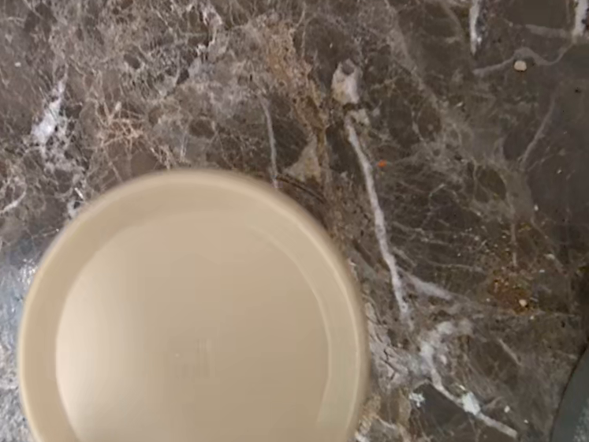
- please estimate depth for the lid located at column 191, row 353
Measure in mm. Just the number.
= 114
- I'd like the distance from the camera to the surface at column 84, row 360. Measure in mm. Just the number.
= 112
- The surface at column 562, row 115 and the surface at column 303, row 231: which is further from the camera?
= surface at column 562, row 115
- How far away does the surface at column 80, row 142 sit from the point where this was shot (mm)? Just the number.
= 225
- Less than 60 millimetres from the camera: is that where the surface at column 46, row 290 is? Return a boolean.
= false
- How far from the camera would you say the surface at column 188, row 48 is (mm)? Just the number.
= 230
